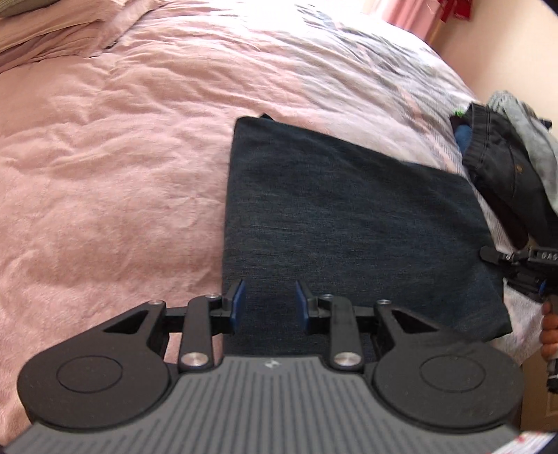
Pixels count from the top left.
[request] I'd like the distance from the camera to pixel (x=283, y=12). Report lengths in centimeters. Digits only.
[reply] 72.6
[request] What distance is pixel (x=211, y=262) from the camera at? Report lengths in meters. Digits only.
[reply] 0.227
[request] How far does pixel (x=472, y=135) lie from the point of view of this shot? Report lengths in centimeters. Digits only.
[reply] 43.3
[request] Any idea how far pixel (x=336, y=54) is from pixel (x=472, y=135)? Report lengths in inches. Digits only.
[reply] 15.2
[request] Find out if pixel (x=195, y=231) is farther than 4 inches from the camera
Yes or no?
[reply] Yes
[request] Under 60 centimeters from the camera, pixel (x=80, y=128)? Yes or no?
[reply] Yes
